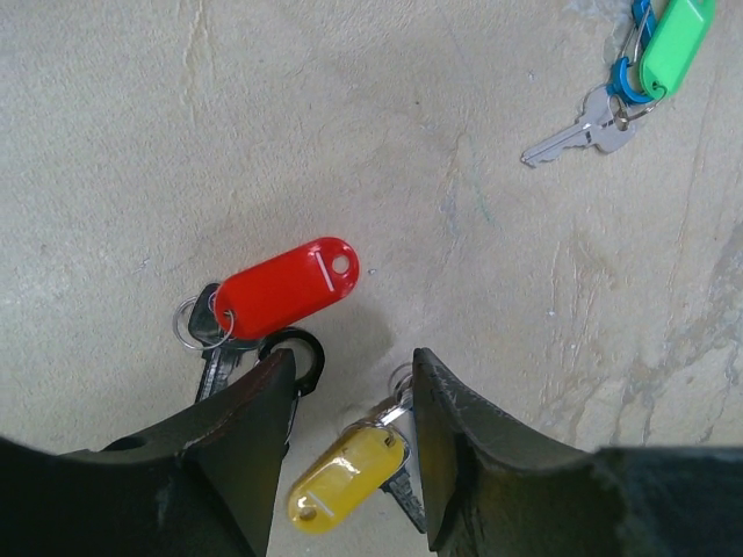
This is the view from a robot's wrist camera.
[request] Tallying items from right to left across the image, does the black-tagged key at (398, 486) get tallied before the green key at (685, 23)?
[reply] No
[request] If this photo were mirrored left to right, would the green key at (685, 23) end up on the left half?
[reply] Yes
